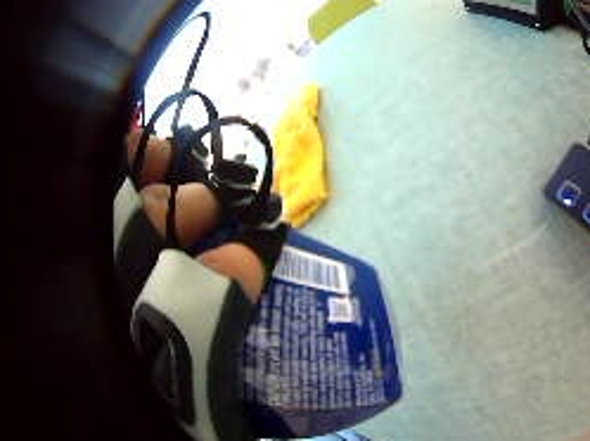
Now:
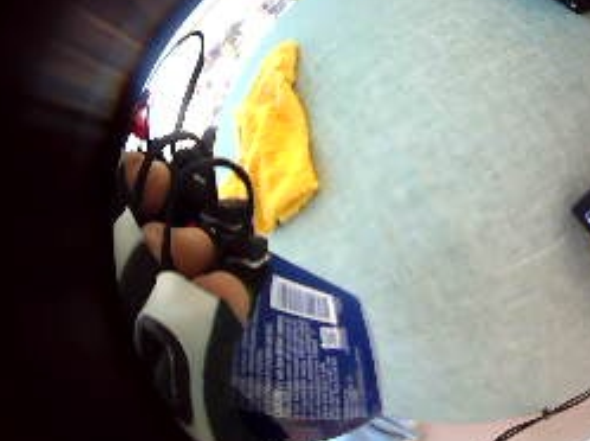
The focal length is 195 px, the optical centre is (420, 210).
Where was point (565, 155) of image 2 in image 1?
[534, 149]
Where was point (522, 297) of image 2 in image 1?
[507, 295]
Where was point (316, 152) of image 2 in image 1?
[327, 171]
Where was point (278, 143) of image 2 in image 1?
[298, 160]
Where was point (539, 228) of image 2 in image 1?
[515, 219]
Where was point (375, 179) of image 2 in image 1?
[370, 187]
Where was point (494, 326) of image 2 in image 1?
[479, 330]
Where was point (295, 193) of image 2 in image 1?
[307, 200]
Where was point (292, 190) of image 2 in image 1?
[305, 198]
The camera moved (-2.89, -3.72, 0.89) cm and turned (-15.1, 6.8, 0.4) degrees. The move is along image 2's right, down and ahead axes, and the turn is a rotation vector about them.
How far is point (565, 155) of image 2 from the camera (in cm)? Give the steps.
In image 1: (534, 149)
Lens distortion: too large to triangulate
Estimated depth ~ 10.1 cm
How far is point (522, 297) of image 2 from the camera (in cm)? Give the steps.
In image 1: (507, 295)
Lens distortion: too large to triangulate
Estimated depth ~ 11.3 cm
